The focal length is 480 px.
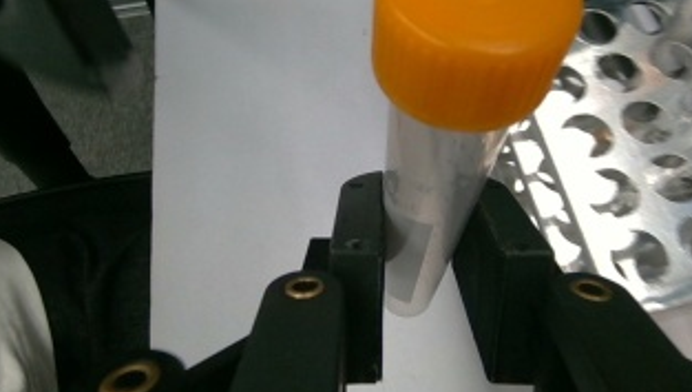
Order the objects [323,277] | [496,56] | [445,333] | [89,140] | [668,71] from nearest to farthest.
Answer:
[496,56] < [323,277] < [668,71] < [445,333] < [89,140]

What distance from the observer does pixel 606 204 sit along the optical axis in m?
0.16

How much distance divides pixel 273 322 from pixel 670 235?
0.15 m

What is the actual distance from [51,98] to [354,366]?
1.27m

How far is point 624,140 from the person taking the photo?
0.549 ft

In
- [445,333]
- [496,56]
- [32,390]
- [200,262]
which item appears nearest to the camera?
[496,56]

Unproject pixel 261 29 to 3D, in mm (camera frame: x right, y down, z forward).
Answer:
(-52, -104, 298)

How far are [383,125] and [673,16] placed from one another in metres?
0.14

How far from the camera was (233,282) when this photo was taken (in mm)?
239

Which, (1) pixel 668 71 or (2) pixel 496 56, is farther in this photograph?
(1) pixel 668 71

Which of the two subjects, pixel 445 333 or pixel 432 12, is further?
pixel 445 333

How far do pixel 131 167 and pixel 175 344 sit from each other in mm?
889

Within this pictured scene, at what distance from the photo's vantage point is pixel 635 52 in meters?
0.18

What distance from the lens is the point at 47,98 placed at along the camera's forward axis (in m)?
1.12

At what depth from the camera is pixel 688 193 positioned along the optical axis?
15.9 cm

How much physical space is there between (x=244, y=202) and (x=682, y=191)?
0.636 feet

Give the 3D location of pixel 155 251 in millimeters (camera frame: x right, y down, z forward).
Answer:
(-95, 28, 248)

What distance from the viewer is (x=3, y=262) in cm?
35.2

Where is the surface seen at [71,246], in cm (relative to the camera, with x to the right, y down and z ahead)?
(-20.6, 3.8, 37.4)

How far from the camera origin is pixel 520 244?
0.07 m

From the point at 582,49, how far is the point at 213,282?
195 millimetres

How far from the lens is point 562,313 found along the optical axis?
0.202 feet

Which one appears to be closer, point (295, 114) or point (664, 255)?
point (664, 255)
